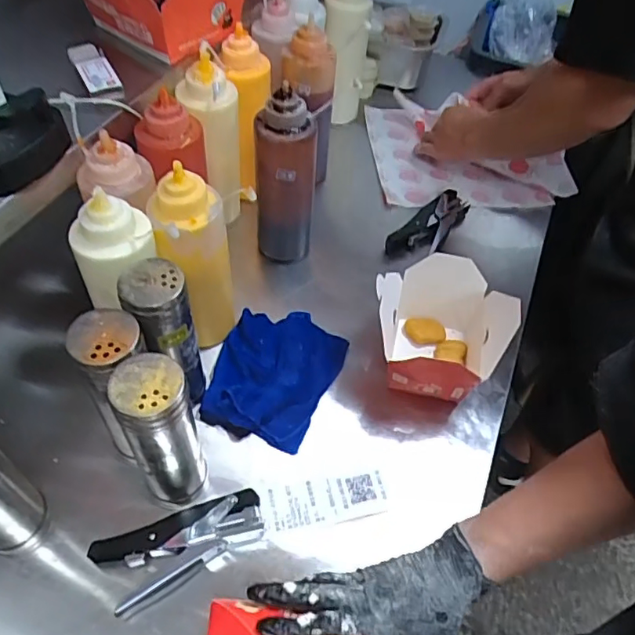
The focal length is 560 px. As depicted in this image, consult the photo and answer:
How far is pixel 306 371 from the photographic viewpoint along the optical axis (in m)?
0.70

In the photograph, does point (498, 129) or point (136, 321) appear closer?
point (136, 321)

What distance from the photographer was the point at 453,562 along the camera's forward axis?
46.7cm

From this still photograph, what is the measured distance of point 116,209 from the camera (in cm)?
55.6

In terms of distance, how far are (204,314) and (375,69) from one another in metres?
0.70

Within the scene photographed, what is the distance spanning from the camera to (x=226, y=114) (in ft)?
2.45

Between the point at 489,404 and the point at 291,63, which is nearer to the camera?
the point at 489,404

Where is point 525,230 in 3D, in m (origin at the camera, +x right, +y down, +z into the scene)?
(0.341, -0.143, 0.919)

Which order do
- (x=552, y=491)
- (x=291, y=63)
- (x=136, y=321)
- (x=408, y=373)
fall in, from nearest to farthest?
(x=552, y=491)
(x=136, y=321)
(x=408, y=373)
(x=291, y=63)

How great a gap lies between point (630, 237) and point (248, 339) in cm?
54.0

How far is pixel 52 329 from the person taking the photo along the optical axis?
921 mm

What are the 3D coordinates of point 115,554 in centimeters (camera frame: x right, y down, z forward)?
(-20.0, 23.5, 55.5)

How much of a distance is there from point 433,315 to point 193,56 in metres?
0.47

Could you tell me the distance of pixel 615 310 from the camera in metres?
0.75

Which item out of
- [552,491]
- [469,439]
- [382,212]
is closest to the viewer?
[552,491]

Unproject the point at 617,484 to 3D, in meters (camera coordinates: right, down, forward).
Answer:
(0.226, 0.126, 0.423)

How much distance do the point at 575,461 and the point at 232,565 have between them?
13.84 inches

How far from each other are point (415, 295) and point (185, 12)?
19.84 inches

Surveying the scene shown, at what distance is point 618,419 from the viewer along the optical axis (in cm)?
40.3

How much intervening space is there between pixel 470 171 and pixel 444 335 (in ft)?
1.22

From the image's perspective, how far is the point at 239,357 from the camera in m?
0.70

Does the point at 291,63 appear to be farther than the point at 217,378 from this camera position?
Yes

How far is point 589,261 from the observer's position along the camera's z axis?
0.84m
